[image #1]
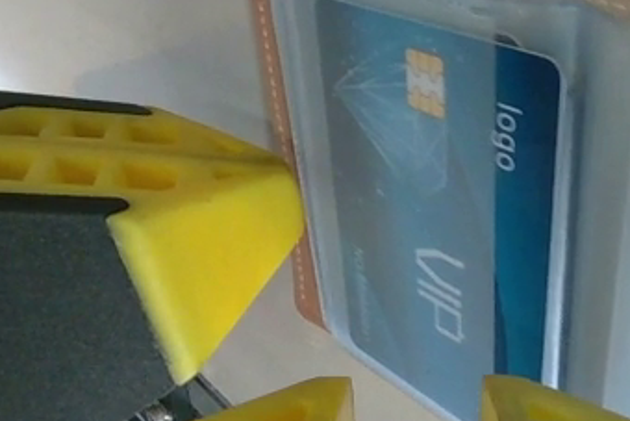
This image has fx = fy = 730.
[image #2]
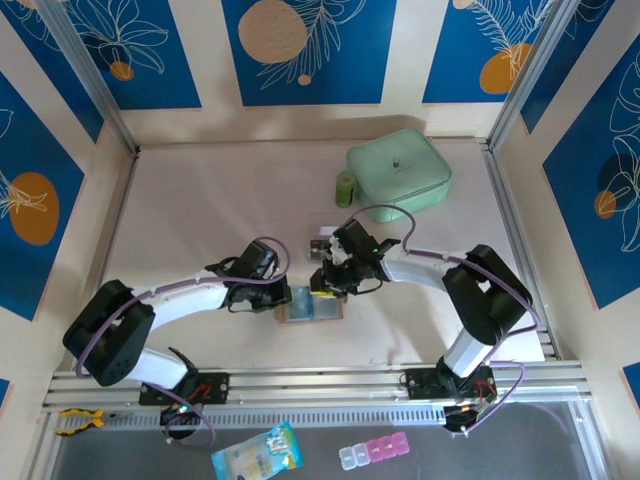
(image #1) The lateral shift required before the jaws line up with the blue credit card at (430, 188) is 0.002 meters to the right.
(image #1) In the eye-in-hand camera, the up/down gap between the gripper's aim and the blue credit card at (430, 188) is 0.009 meters up.
